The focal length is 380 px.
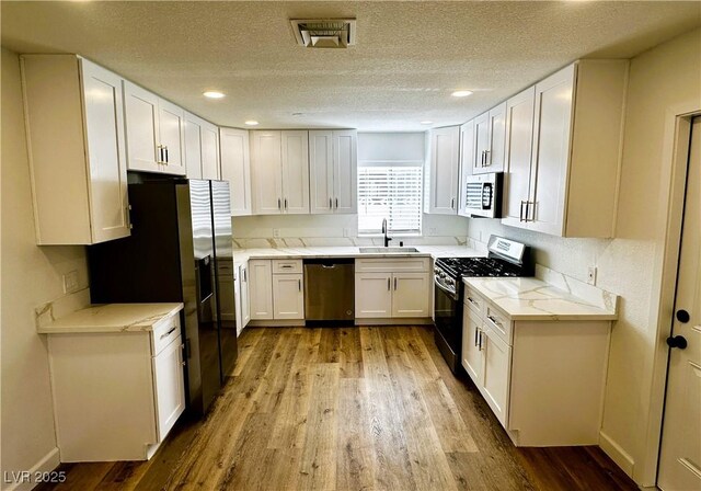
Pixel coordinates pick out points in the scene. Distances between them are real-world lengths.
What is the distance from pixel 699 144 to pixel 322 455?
2.61m

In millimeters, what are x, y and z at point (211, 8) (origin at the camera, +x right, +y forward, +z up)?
(-556, 1526, 952)

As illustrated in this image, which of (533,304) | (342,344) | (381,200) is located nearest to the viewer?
(533,304)

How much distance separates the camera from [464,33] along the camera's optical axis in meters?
1.78

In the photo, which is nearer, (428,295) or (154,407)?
(154,407)

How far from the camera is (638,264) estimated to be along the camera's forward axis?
210 centimetres

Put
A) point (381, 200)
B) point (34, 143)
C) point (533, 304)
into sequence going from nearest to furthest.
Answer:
point (34, 143), point (533, 304), point (381, 200)

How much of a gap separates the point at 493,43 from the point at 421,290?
2993mm

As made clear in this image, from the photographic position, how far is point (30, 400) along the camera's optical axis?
2082 mm

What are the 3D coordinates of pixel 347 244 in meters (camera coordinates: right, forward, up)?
(-0.04, 5.08, 0.01)

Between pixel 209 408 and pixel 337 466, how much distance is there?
117 cm

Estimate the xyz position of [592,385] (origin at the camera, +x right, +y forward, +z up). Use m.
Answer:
(1.50, 2.36, -0.87)

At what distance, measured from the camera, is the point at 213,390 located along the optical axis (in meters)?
2.94

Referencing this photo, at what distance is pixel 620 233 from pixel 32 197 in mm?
3329

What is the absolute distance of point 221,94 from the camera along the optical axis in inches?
113

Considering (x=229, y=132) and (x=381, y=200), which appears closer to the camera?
(x=229, y=132)

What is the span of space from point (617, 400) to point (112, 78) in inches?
141

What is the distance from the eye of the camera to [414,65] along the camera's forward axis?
2.22 metres

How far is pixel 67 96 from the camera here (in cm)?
204

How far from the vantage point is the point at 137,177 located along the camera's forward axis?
285 cm

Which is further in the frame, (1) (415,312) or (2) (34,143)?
(1) (415,312)

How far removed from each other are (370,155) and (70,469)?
4162 mm

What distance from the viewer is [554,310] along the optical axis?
7.72 ft
